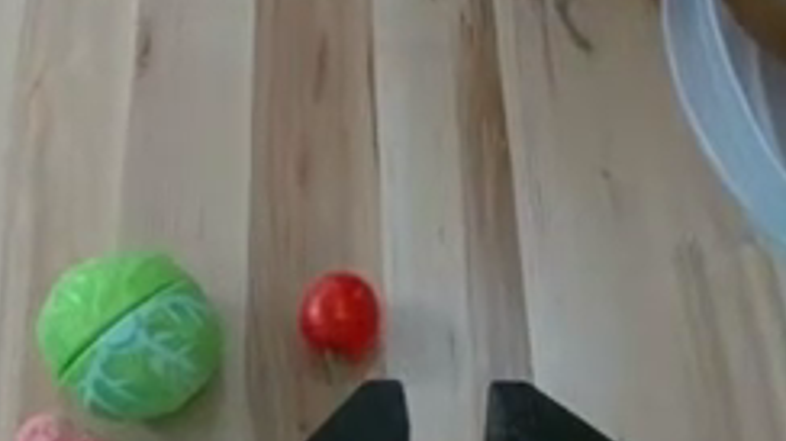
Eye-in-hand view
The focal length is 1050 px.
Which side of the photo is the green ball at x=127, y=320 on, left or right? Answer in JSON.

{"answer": "left"}

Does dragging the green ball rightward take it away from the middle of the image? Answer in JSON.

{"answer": "no"}

